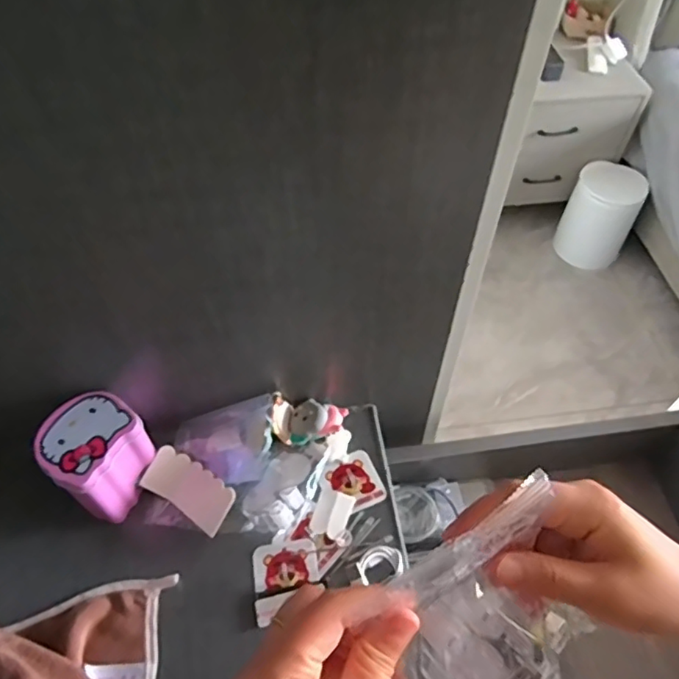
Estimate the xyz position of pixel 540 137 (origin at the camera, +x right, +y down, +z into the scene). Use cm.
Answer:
(50.4, -50.6, 140.7)

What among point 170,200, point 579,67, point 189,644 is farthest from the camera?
point 579,67

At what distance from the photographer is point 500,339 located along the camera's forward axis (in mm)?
1529

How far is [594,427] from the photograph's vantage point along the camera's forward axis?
0.623 m

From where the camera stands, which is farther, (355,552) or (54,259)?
(355,552)

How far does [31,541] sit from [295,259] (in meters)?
0.356

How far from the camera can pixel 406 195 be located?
1.229ft

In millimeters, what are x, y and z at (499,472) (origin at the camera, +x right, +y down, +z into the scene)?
(191, 159, 669)

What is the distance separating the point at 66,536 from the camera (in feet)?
1.673

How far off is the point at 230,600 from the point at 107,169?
35.4 cm

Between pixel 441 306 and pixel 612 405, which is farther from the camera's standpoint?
pixel 612 405

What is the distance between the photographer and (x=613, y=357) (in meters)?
1.443

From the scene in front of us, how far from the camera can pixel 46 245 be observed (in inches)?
14.42

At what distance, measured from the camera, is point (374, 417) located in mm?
580

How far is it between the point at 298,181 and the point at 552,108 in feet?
3.987

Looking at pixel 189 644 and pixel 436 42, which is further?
pixel 189 644

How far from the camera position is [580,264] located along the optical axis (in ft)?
5.109

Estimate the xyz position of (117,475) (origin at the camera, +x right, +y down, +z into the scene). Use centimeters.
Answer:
(-19.0, 11.6, 47.8)

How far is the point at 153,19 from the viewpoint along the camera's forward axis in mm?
270

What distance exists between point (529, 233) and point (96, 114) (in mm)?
1451

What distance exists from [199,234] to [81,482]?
228 mm

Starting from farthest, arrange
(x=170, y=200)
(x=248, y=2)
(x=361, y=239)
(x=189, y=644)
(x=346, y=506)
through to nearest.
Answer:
(x=346, y=506) → (x=189, y=644) → (x=361, y=239) → (x=170, y=200) → (x=248, y=2)

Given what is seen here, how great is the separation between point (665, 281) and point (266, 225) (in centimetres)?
139.3
